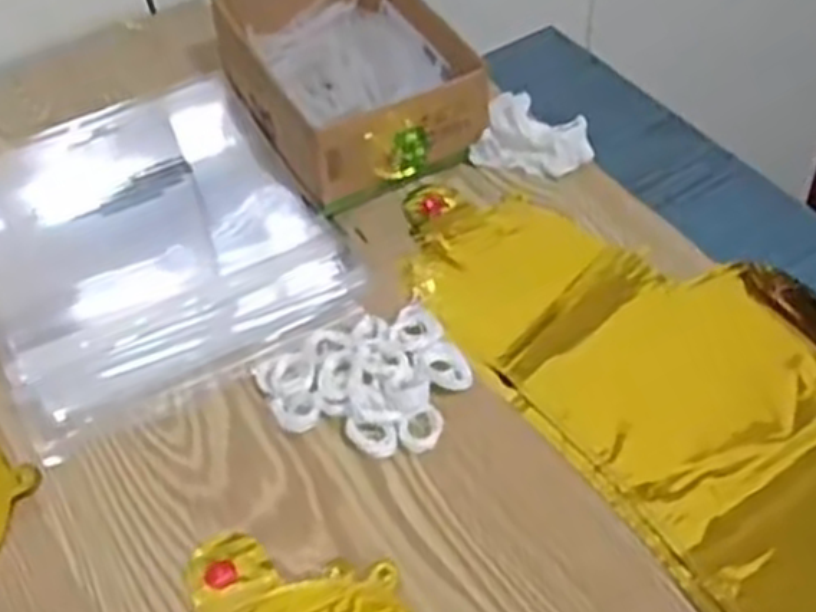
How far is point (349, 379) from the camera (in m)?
0.570
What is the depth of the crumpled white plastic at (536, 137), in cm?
70.0
